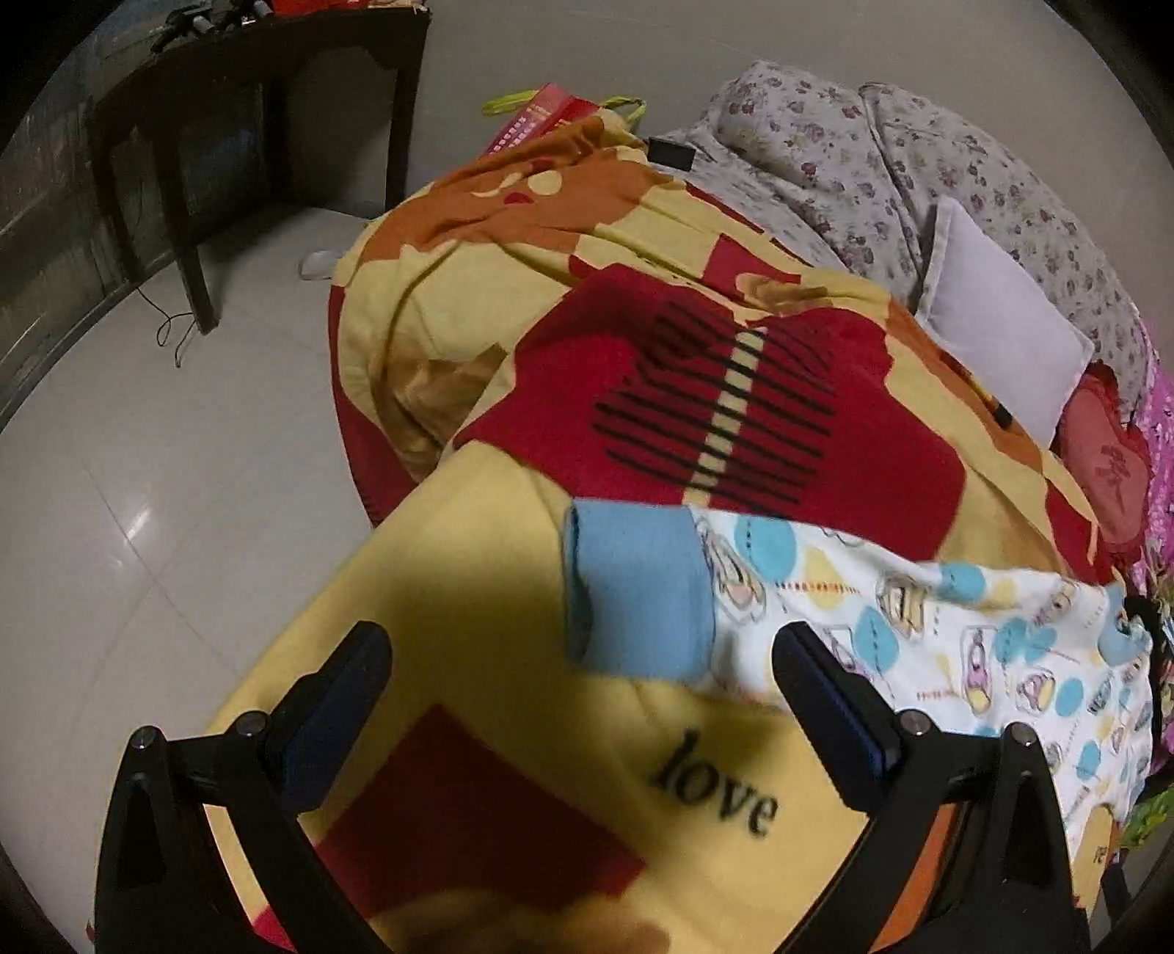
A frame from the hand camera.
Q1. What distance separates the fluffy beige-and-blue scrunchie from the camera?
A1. No fluffy beige-and-blue scrunchie in view

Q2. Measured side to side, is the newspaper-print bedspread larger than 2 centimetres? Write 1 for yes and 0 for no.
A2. Not in the image

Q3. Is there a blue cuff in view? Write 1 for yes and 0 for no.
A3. 1

